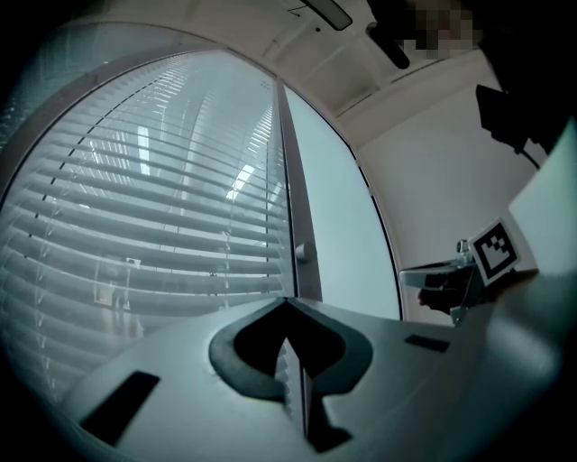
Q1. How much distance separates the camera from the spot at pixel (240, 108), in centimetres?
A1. about 26.3 centimetres

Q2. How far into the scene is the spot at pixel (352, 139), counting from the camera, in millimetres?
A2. about 1645 millimetres

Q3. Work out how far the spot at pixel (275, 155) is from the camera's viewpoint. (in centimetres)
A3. about 26.6 centimetres

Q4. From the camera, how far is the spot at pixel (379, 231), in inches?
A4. about 31.1 inches

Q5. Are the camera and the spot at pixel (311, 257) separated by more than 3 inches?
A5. yep

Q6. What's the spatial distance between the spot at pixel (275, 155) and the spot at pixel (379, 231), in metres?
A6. about 0.827 metres

